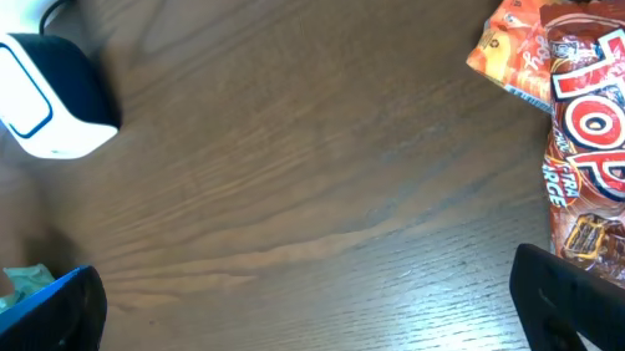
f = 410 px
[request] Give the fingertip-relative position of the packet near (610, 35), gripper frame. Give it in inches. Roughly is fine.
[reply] Right: 6 in / up: 2 in / forward: 4 in
